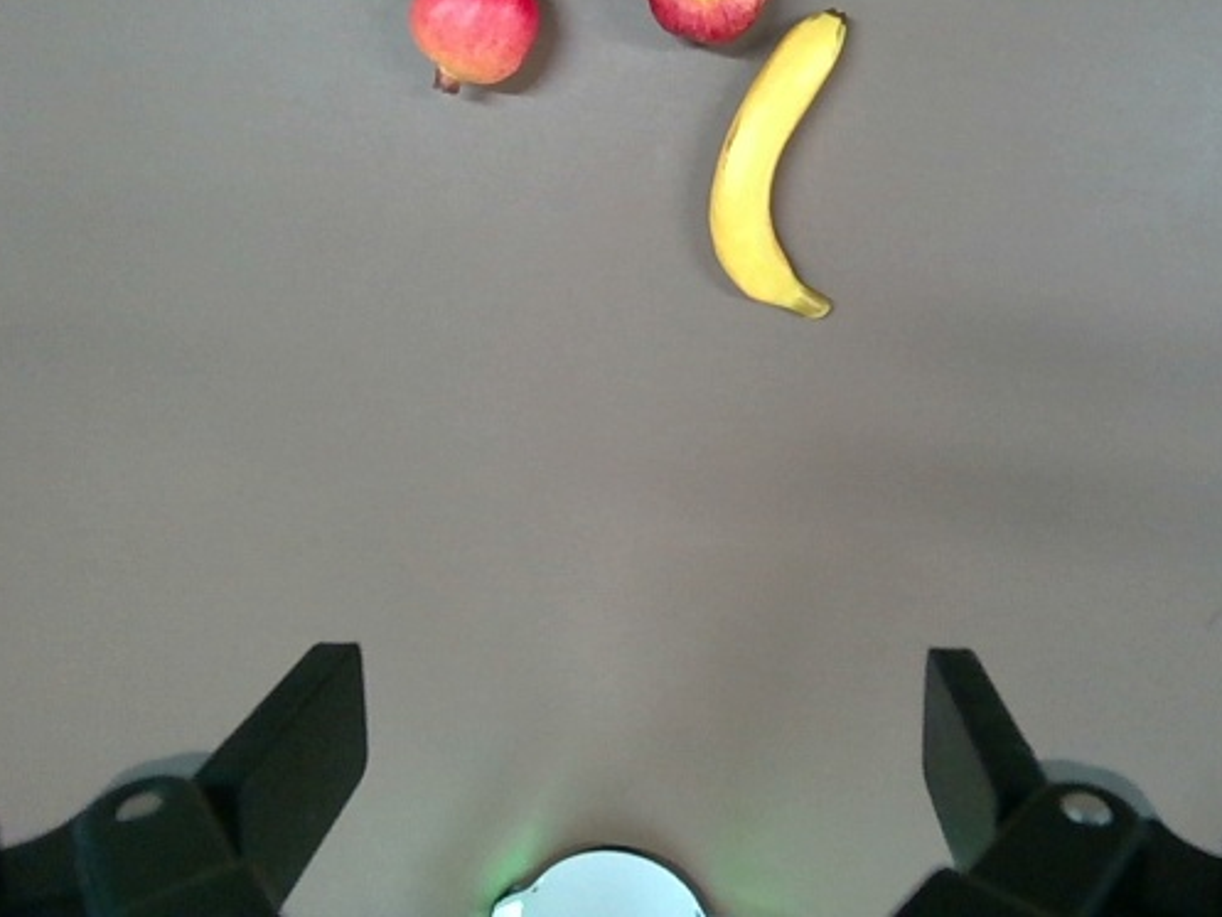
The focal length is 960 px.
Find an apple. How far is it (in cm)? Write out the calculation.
Pixel: (475, 15)
Endpoints: (409, 17), (539, 17)
Size in the image = 539 − 409 = 130 px
Real size ≈ 7.6 cm
Distance from the camera = focal length × real size / size in the image = 960 × 7.6 / 130 = 56.1 cm
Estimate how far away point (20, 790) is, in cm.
75.4
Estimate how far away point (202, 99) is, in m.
0.64
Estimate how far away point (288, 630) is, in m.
0.71
